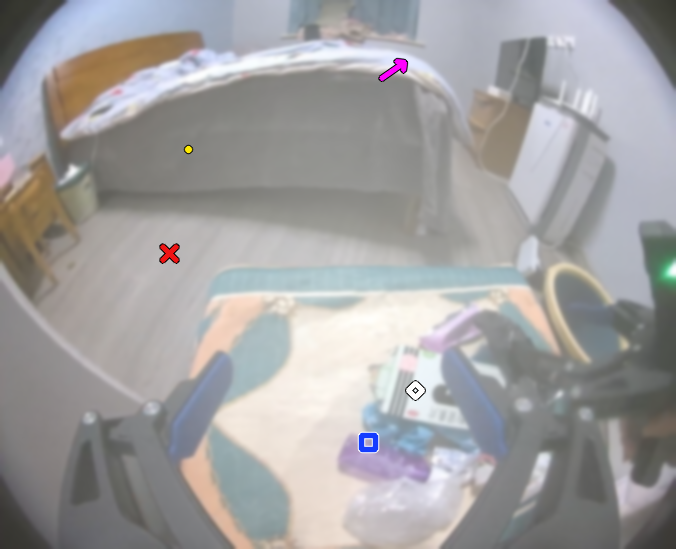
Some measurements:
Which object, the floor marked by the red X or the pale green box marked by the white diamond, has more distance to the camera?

The floor.

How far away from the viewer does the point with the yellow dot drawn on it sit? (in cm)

73.0 centimetres.

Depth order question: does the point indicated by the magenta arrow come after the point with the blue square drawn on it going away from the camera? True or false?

True.

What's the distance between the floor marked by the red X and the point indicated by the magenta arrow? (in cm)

92.2 centimetres.

